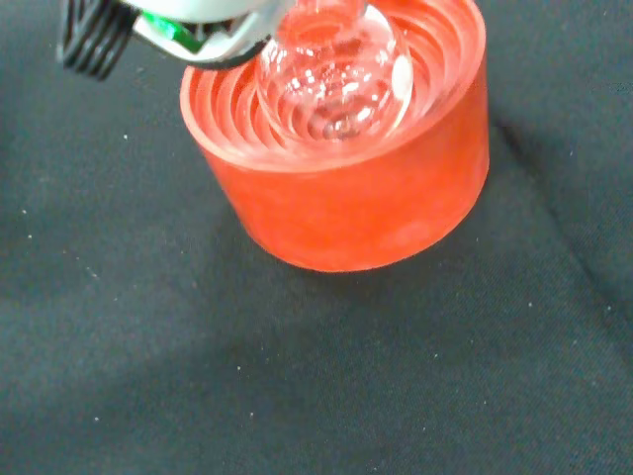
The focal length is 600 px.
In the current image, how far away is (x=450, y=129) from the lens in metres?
0.164

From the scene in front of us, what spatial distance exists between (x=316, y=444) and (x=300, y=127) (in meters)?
0.093

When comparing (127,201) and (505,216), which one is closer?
(505,216)

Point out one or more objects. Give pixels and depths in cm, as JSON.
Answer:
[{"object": "stand", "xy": [347, 198], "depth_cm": 16.6}]

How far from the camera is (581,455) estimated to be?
0.149 meters

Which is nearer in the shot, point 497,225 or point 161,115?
point 497,225

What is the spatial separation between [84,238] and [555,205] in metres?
0.170

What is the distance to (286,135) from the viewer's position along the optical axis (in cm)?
18.7

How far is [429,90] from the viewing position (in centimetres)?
18.3

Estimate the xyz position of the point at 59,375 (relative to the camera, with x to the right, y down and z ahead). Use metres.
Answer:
(-0.084, 0.044, 0.198)

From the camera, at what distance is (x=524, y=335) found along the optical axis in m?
0.170

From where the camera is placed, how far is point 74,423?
0.186 m

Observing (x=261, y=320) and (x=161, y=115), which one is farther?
(x=161, y=115)

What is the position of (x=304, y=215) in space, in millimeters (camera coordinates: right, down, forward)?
(-4, -7, 174)

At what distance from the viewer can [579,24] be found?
243mm

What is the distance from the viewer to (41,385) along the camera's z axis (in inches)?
7.75

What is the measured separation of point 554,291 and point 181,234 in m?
0.129
